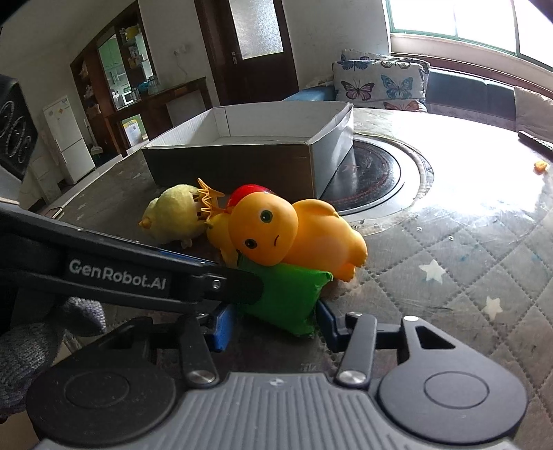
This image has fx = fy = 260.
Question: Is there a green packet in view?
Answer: yes

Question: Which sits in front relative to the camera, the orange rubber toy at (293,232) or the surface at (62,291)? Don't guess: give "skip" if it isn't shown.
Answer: the surface at (62,291)

